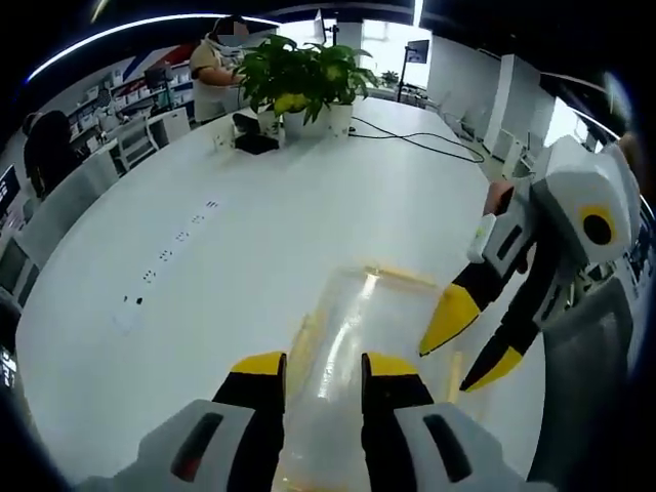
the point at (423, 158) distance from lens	51.3 cm.
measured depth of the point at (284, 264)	26.3 cm.
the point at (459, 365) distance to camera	17.9 cm.
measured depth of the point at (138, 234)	29.5 cm.
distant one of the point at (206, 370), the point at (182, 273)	The point at (182, 273).
